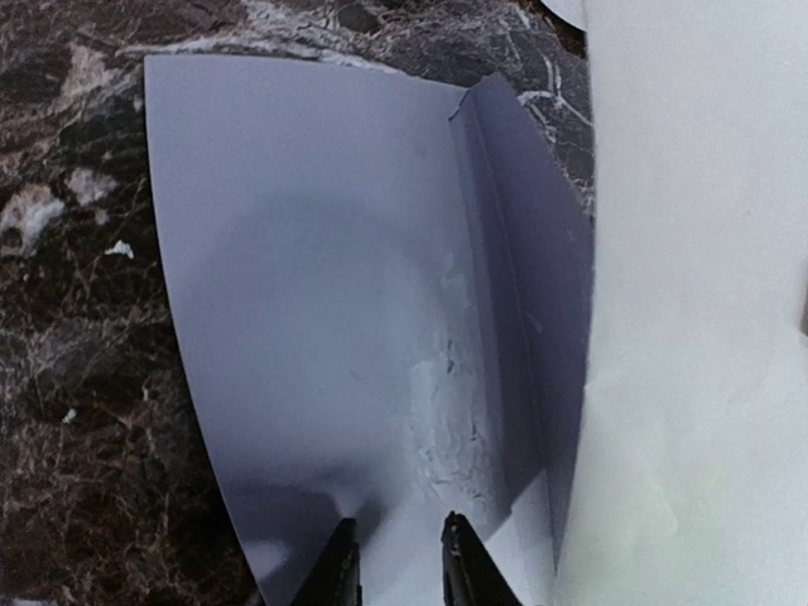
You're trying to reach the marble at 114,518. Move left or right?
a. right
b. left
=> b
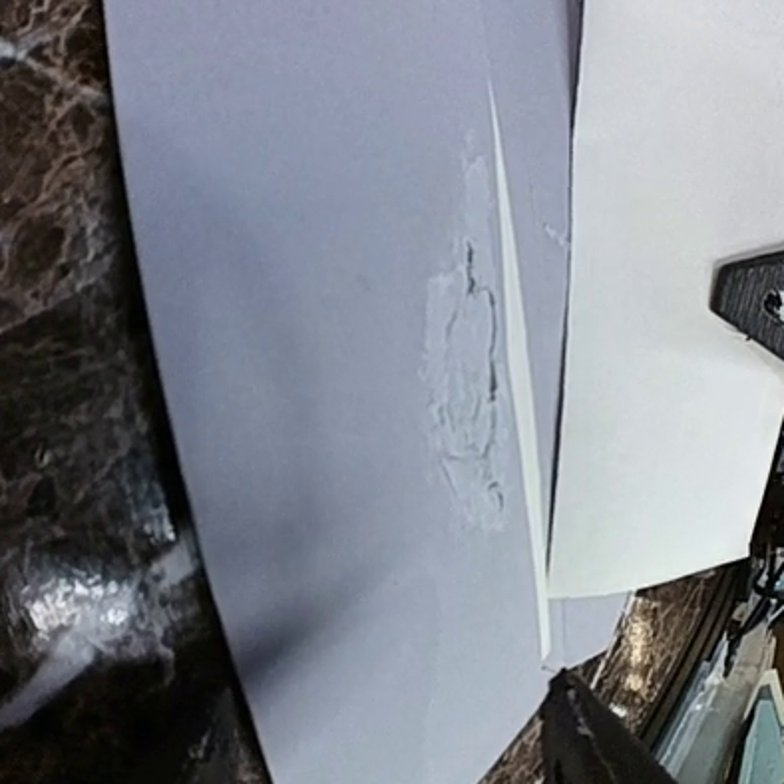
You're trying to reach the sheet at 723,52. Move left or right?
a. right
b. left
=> a
